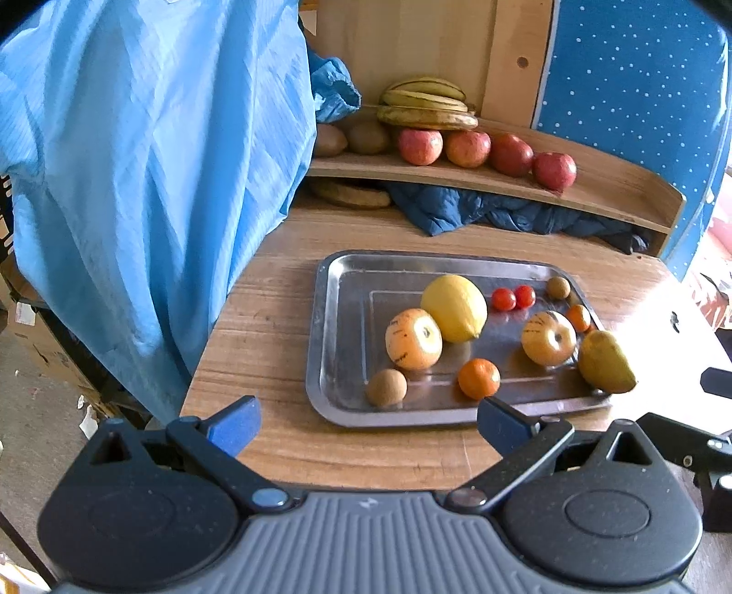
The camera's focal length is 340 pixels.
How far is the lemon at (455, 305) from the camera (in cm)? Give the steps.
Physical size ~ 6.3 cm
Opposite edges: (435, 278), (478, 337)
Apparent size = sqrt((478 - 435)**2 + (337 - 278)**2) = 73 px
Depth = focal length * physical size / apparent size = 340 * 6.3 / 73 = 29.3 cm
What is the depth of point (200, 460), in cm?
6.9
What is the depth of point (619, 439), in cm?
7.4
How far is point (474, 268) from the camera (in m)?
0.377
